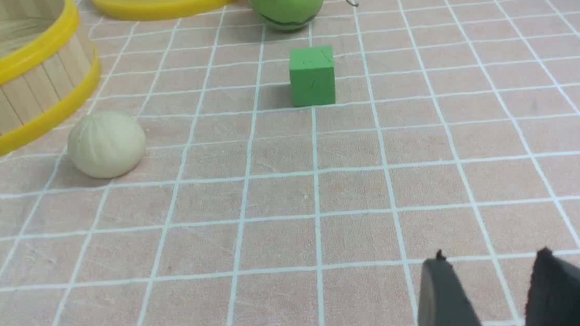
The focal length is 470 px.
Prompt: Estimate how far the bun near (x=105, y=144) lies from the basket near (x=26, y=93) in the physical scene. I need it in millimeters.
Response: 100

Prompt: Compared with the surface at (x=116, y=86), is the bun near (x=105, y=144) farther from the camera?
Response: No.

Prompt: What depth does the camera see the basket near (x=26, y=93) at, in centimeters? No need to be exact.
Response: 37

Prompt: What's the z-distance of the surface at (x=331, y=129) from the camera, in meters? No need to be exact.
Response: 0.36

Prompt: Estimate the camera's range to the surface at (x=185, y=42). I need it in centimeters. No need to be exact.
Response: 49

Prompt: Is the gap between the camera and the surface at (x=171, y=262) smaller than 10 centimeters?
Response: No.

